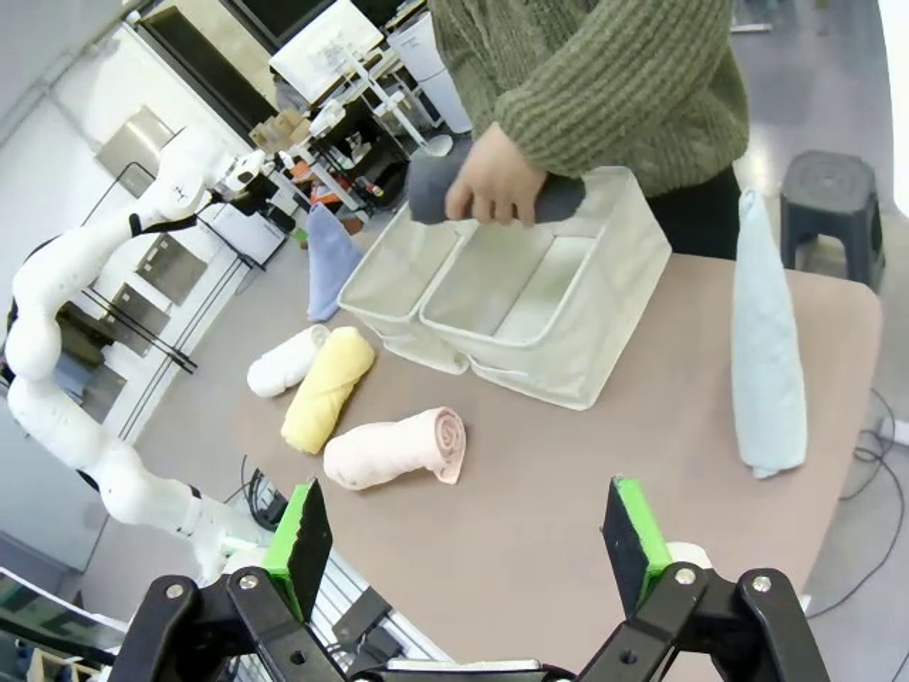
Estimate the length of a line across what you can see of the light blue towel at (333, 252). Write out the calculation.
True span ~ 21.0 cm
Endpoints: (332, 214), (335, 311)
Span in the image = sqrt((335 - 332)**2 + (311 - 214)**2) = 97 px
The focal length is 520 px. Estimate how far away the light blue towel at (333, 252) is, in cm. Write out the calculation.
Distance = focal length * true span / span in the image = 520 * 21.0 / 97 = 112.6 cm
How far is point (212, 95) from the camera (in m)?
3.606
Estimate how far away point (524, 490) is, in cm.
60.4
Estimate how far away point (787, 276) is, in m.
0.541
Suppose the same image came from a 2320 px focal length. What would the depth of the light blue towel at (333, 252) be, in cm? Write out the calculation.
Distance = focal length * true span / span in the image = 2320 * 21.0 / 97 = 502.3 cm
